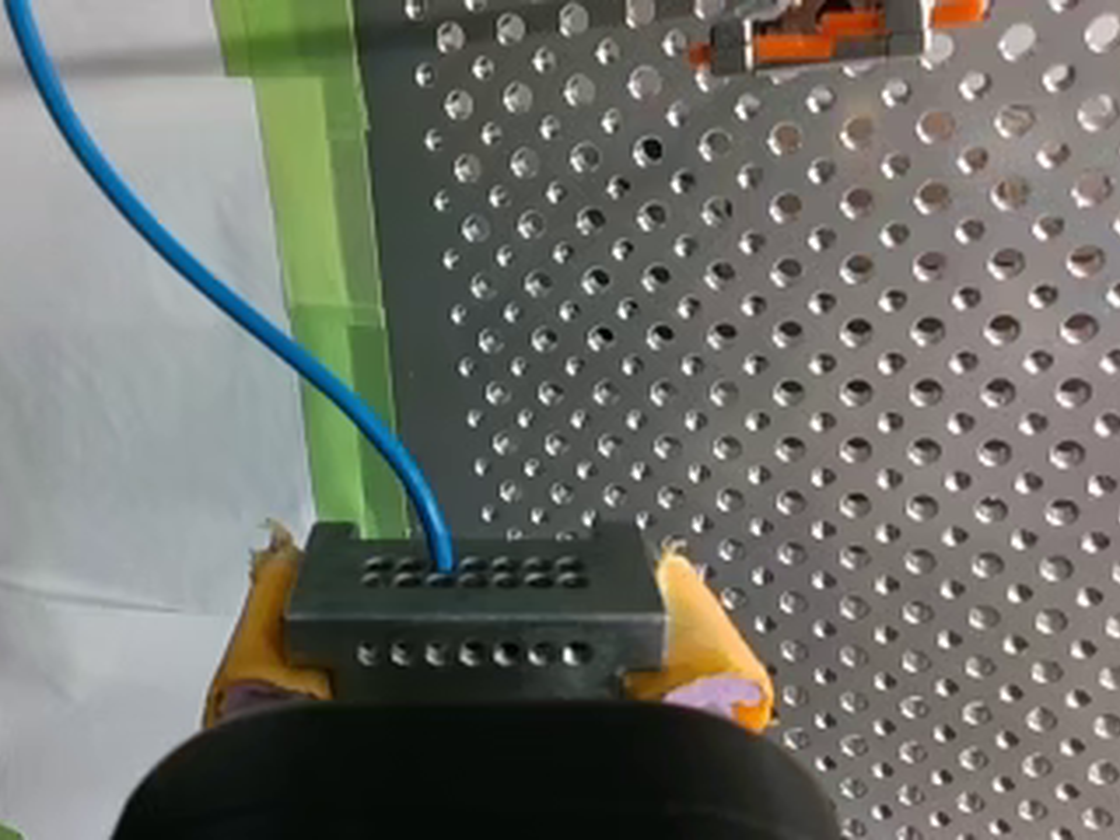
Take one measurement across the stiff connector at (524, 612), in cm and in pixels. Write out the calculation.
True size ≈ 4.1 cm
Endpoints: (285, 612), (663, 612)
Size in pixels = 663 - 285 = 378 px
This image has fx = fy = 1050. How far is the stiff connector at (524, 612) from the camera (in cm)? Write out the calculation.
Depth = focal length · true size / size in pixels = 1050 · 4.1 / 378 = 11.4 cm
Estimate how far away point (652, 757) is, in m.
0.081
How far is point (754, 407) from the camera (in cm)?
34.9
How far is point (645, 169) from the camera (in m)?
0.328
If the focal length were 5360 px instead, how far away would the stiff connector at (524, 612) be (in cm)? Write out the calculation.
Depth = focal length · true size / size in pixels = 5360 · 4.1 / 378 = 58.1 cm
